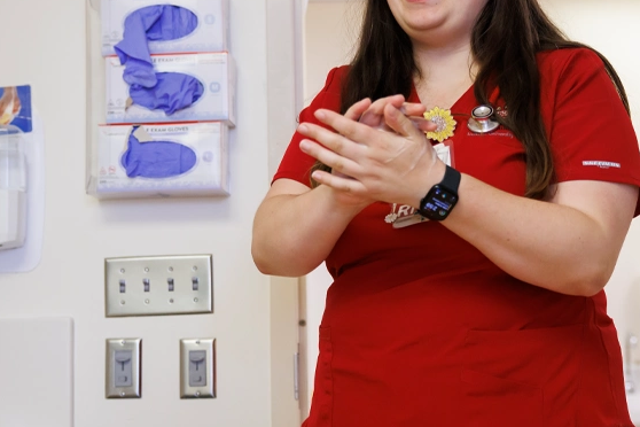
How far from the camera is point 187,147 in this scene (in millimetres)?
1953

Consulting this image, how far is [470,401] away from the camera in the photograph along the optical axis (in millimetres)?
1193

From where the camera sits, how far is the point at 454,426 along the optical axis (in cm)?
119

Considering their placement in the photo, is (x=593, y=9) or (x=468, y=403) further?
(x=593, y=9)

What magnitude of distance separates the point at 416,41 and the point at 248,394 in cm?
84

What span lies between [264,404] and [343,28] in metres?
3.04

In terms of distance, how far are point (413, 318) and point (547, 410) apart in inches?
8.0

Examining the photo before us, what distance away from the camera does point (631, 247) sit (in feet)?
15.3

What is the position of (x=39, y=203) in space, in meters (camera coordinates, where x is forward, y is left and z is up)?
(2.06, 0.58, 0.02)

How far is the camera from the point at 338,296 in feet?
4.46

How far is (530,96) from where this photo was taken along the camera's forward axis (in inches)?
51.2

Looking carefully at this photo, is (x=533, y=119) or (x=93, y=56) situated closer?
(x=533, y=119)

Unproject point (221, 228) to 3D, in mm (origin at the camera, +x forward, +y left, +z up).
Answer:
(2001, 200, -31)

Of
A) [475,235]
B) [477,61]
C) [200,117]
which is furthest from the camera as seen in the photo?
[200,117]

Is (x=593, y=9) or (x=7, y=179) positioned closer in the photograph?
(x=7, y=179)

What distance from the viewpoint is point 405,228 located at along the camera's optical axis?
1291mm

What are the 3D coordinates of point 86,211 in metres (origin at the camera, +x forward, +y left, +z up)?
(2.04, 0.48, 0.00)

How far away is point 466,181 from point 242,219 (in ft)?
3.01

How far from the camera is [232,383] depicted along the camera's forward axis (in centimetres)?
197

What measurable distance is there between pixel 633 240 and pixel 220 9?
323cm

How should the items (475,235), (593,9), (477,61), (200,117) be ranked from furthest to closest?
(593,9)
(200,117)
(477,61)
(475,235)

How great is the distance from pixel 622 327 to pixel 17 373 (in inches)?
132

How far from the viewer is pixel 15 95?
2.08 meters
